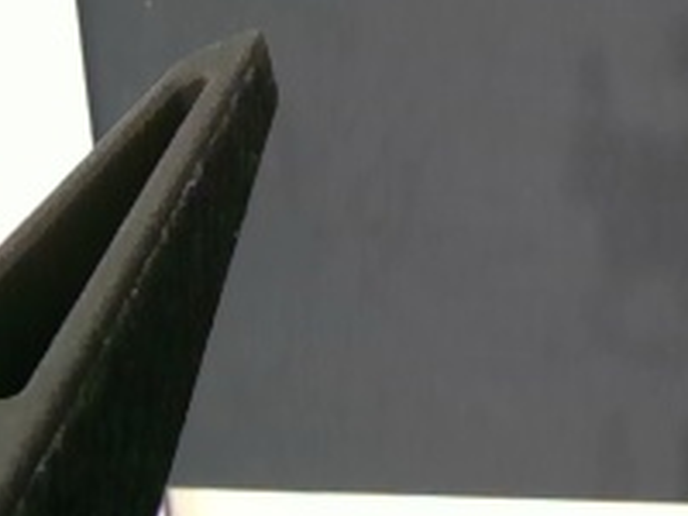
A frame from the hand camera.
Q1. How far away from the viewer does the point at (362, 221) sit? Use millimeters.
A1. I'd estimate 435 mm.

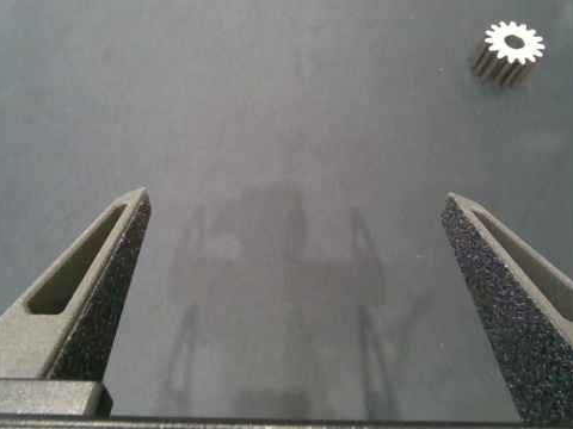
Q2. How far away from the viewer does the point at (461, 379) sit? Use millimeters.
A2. I'd estimate 223 mm.

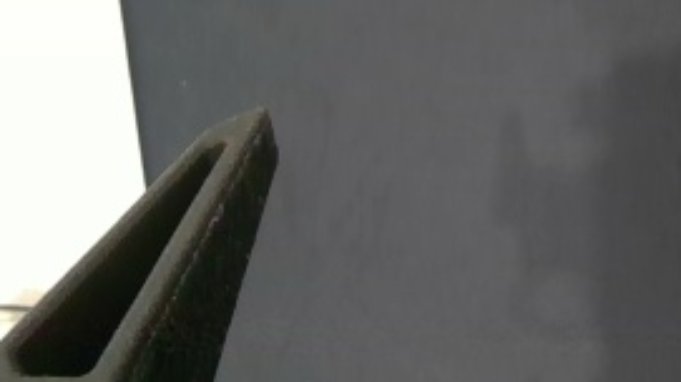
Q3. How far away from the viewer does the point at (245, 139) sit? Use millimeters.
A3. I'd estimate 119 mm.

